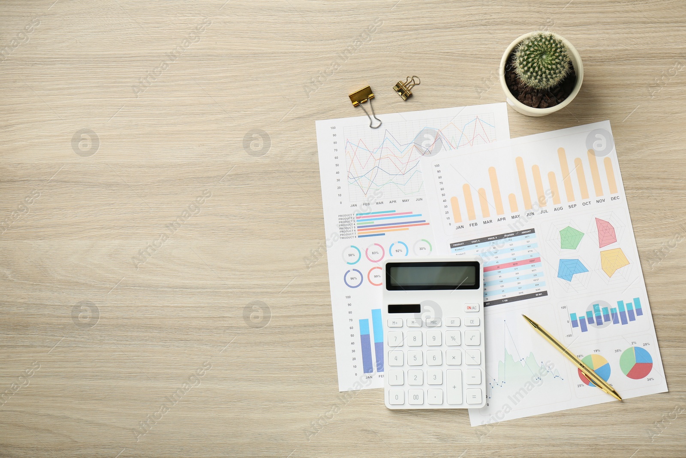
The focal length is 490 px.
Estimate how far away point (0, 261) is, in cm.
54.7
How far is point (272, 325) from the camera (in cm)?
53.0
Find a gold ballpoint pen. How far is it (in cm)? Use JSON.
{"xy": [575, 360], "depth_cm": 51.3}
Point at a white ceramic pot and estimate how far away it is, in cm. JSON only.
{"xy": [542, 110], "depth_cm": 48.7}
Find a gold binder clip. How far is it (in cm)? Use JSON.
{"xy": [362, 99], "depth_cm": 53.0}
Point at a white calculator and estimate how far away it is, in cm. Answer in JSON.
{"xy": [434, 333], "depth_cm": 51.5}
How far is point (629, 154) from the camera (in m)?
0.53
